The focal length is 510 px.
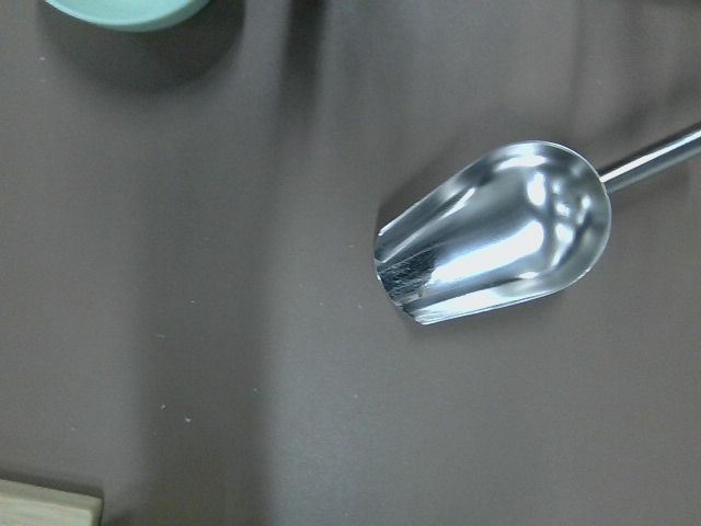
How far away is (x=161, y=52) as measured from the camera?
1.099 feet

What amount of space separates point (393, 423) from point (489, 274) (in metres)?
0.12

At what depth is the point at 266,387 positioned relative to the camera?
35.2 cm

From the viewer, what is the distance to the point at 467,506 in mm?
363

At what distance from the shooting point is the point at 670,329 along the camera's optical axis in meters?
0.36

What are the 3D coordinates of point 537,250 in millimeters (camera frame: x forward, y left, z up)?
(323, -118, 7)

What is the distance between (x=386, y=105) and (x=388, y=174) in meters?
0.05

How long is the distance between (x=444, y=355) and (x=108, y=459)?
24.4 centimetres

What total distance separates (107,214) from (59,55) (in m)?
0.11

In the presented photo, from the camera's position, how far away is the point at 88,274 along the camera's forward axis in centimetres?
34.3

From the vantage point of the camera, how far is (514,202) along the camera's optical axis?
320 mm

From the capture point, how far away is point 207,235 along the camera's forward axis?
0.34 m

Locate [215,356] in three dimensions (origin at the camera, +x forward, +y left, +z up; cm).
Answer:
(35.0, 9.4, -6.6)

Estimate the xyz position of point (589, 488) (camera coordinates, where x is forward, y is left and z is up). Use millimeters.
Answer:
(365, -172, -164)

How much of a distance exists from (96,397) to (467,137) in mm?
310

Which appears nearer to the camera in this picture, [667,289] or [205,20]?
[205,20]

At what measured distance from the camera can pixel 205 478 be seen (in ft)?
1.16

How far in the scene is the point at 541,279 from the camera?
12.58 inches

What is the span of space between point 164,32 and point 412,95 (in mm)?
169
